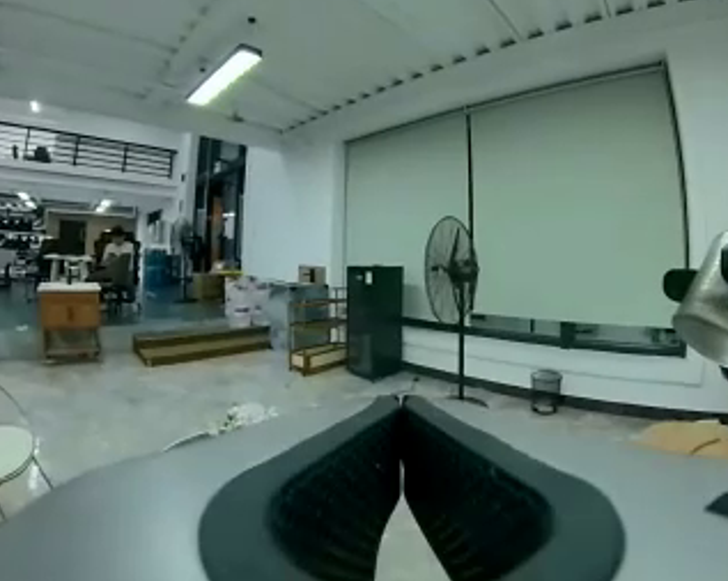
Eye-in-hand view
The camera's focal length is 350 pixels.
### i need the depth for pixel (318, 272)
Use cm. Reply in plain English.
The depth of pixel (318, 272) is 434.7 centimetres.

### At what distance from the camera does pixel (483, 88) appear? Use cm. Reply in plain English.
The depth of pixel (483, 88) is 258.7 centimetres.

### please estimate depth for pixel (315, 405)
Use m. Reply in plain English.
In camera coordinates, pixel (315, 405) has a depth of 2.751 metres.

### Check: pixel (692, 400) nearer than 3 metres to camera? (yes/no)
yes

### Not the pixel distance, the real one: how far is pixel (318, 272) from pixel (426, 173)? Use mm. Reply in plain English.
The vector from pixel (318, 272) to pixel (426, 173) has a length of 1823 millimetres.

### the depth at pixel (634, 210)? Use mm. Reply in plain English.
The camera is separated from pixel (634, 210) by 2127 millimetres.

